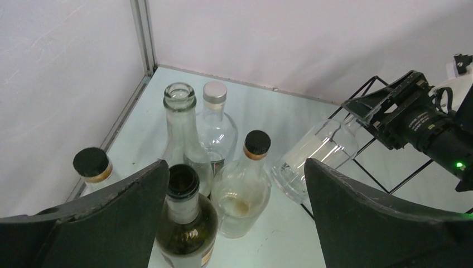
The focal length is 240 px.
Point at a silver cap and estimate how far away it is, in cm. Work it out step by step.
Location: (214, 87)
Endpoints: (204, 91), (226, 93)
Span in pixels = √((226 − 204)² + (93 − 91)²) = 22 px
Actual span ≈ 3.0 cm
Depth = focal length × actual span ÷ span in pixels = 240 × 3.0 ÷ 22 = 32.7 cm
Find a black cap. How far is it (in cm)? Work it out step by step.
Location: (91, 159)
Endpoints: (90, 147), (90, 176)
Span in pixels = 176 − 147 = 29 px
Actual span ≈ 2.8 cm
Depth = focal length × actual span ÷ span in pixels = 240 × 2.8 ÷ 29 = 23.2 cm
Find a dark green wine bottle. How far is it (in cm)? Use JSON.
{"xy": [186, 234], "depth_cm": 24.2}
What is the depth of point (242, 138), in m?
0.580
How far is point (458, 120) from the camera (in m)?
0.287
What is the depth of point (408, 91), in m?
0.336
